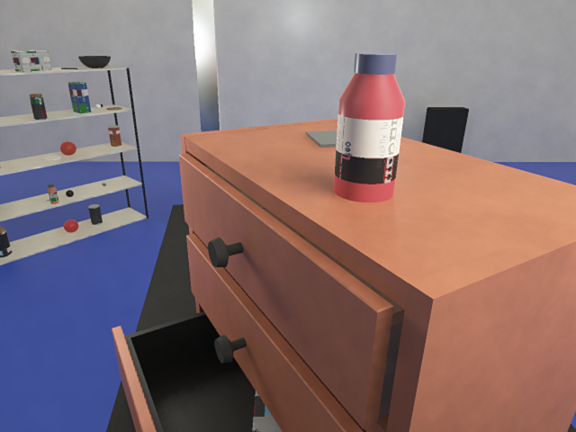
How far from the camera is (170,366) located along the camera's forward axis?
1.990 ft

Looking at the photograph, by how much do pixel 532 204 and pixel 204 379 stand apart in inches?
18.48

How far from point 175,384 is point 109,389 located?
1060 millimetres

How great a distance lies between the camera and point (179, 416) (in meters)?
0.529

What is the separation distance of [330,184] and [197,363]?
0.392m

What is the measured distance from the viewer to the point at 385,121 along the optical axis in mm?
298

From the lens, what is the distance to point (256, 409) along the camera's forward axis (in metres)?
0.497

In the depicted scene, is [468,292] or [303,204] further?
[303,204]

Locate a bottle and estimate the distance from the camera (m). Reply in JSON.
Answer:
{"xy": [369, 130], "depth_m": 0.300}

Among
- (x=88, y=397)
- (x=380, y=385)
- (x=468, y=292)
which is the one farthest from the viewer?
(x=88, y=397)

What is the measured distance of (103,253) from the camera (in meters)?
2.341

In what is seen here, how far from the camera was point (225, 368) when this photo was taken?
60.5 cm

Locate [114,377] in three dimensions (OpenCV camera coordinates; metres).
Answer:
(-0.626, 0.583, 1.501)

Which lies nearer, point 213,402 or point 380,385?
point 380,385

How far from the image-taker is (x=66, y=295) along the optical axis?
1962 millimetres

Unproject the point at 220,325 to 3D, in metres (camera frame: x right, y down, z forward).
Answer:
(-0.080, 0.130, 0.494)

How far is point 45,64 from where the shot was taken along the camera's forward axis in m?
2.182

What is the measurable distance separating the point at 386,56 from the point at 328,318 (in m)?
0.184
